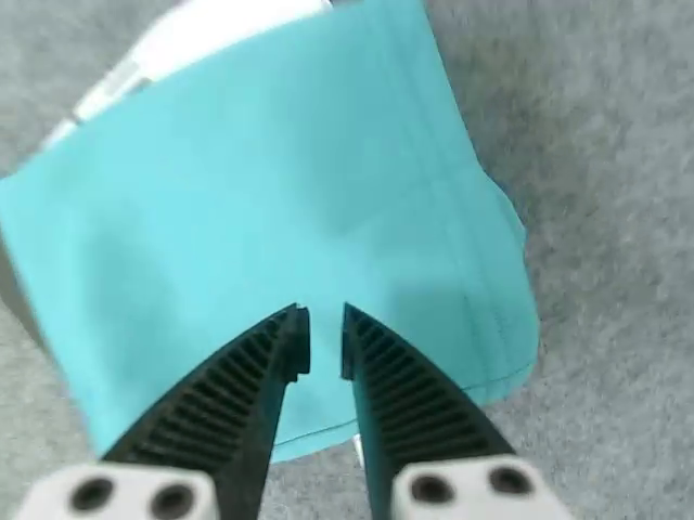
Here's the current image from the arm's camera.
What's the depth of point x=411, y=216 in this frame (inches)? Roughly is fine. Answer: Estimated at 6 inches.
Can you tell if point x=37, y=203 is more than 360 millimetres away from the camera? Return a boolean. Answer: False
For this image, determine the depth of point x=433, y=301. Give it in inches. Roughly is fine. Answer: Looks like 6 inches.
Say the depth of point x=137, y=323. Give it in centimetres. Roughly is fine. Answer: I'd estimate 18 centimetres.
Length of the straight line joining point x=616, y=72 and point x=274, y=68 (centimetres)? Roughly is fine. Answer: About 16 centimetres apart.
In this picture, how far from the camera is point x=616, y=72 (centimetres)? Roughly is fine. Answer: Depth: 22 centimetres.
